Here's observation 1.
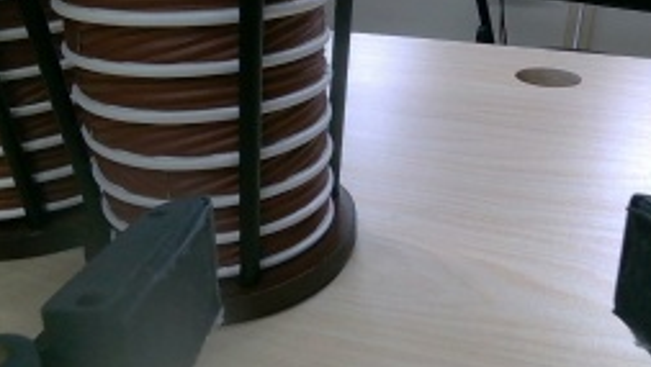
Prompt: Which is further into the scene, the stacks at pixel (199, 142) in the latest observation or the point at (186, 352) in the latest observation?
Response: stacks at pixel (199, 142) in the latest observation

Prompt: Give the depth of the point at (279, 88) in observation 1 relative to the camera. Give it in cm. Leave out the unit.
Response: 17.7

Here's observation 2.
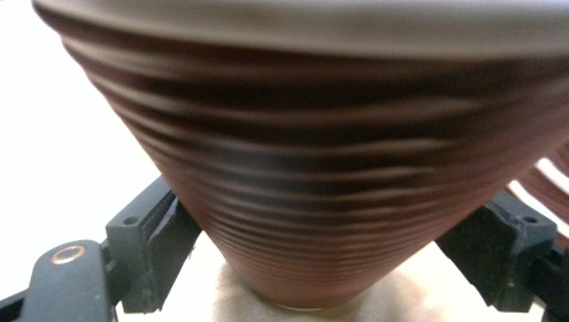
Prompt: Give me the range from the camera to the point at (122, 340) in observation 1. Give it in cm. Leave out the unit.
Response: 6.9

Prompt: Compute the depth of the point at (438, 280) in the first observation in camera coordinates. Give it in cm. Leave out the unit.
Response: 21.1

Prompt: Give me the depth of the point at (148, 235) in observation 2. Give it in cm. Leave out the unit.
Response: 6.5

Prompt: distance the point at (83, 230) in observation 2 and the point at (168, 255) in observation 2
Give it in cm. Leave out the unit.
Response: 5.9

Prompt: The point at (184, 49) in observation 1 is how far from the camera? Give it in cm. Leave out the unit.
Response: 16.1

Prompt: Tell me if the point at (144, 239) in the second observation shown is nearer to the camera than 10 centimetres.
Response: yes

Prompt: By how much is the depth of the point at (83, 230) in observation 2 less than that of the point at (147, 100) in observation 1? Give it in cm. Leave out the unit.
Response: 5.9

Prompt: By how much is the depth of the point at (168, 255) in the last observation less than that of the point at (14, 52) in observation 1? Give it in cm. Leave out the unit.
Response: 14.2

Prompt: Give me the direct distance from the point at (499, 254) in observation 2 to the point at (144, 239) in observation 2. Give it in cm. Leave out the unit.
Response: 8.2

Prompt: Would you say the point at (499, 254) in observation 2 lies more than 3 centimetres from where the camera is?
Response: yes

